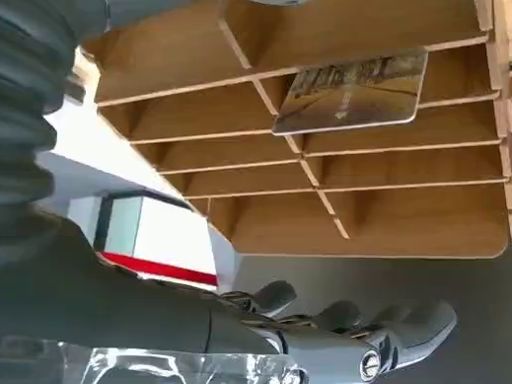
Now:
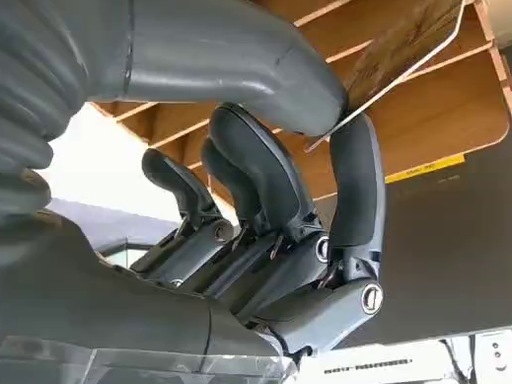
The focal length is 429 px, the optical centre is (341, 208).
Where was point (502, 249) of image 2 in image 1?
[484, 344]
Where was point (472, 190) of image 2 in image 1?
[469, 271]
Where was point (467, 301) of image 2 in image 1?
out of view
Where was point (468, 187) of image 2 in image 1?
[466, 267]
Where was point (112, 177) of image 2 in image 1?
[131, 156]
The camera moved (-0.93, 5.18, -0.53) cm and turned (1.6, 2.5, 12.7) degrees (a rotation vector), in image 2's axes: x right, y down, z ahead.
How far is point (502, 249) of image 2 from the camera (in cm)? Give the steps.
Match in image 1: (484, 344)
Lens distortion: small
Without the rotation = (484, 344) rotated by (-1.6, -2.5, -12.7) degrees = (492, 322)
Shift in y = 322 - 249 = 73 px
Pixels from centre = 322 - 208 = 114 px
Depth = (focal length · move down - pixels from centre · move ahead) / shift = (429 · 5.18 - 114 · (-0.53)) / 73 = (2222.22 - (-60.42)) / 73 = 2282.64 / 73 = 31.3 cm
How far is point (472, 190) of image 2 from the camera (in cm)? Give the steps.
Match in image 1: (469, 271)
Lens distortion: small
Without the rotation = (469, 271) rotated by (-1.6, -2.5, -12.7) degrees = (461, 255)
Shift in y = 255 - 190 = 65 px
Pixels from centre = 255 - 208 = 47 px
Depth = (focal length · move down - pixels from centre · move ahead) / shift = (429 · 5.18 - 47 · (-0.53)) / 65 = (2222.22 - (-24.91)) / 65 = 2247.13 / 65 = 34.6 cm
